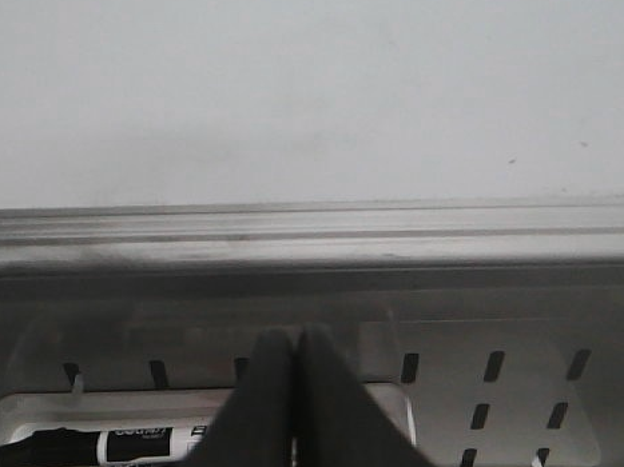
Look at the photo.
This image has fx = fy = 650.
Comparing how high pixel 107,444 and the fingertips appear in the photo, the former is lower.
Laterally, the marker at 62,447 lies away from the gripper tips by 11 cm left.
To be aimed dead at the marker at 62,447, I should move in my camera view down.
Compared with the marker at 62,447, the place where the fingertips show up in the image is higher.
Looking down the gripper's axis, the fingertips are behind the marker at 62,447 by 15 cm.
